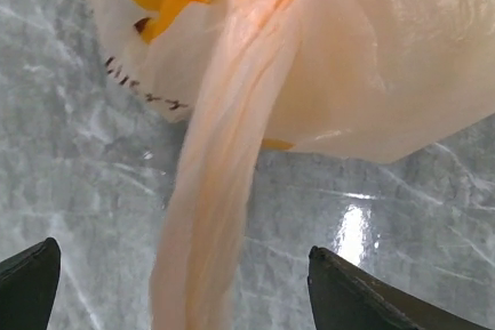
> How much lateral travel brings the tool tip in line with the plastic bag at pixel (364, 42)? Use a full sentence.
Centering the tool tip on the plastic bag calls for a sideways translation of 6.1 centimetres right.
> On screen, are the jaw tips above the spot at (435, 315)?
Yes.
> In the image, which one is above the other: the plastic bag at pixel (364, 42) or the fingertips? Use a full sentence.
In the image, the plastic bag at pixel (364, 42) is above the fingertips.
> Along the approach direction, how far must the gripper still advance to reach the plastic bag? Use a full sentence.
Moving straight along its axis, the tool tip reaches the level of the plastic bag after 6.0 centimetres.
